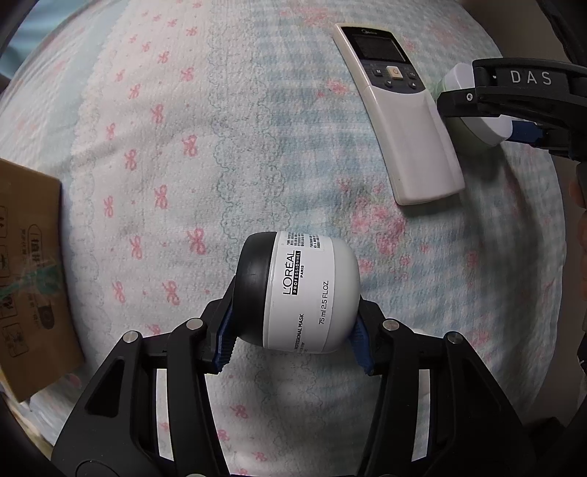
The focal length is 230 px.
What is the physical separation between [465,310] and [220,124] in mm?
219

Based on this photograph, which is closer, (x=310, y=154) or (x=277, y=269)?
(x=277, y=269)

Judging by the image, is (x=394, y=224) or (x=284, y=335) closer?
(x=284, y=335)

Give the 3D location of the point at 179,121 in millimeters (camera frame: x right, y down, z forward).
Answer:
(-75, -69, 124)

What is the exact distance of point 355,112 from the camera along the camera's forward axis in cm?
13.0

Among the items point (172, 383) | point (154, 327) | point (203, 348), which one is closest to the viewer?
point (172, 383)

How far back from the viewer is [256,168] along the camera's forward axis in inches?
4.93

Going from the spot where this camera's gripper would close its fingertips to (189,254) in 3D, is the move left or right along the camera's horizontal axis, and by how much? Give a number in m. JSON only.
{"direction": "left", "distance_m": 0.060}

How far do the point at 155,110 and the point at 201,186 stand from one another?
0.074 meters

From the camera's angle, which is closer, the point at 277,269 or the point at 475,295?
the point at 277,269

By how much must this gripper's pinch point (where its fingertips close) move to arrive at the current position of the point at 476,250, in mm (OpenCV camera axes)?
(143, -16, 1)

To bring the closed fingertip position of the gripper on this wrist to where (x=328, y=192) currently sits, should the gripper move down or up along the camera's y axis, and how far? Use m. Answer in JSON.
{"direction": "up", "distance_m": 0.054}

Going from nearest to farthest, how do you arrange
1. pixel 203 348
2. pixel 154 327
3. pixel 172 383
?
pixel 172 383 < pixel 203 348 < pixel 154 327

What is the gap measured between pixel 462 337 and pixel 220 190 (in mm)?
138

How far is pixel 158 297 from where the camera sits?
119mm

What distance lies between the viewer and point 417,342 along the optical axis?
63 mm

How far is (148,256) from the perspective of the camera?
12.1 cm

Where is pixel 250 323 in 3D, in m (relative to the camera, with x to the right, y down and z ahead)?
(-0.016, 0.036, 0.077)

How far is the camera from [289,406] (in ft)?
0.376

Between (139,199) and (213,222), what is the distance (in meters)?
0.056

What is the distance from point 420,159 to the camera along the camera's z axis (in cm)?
11.8

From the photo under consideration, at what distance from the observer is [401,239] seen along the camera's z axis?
5.02 inches

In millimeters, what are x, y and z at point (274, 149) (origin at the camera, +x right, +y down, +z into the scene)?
(-11, -44, 126)

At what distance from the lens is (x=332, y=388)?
0.118m

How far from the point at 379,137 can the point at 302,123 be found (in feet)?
0.159

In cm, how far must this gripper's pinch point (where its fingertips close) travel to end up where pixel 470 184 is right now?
15.5

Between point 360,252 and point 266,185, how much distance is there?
6.6 cm
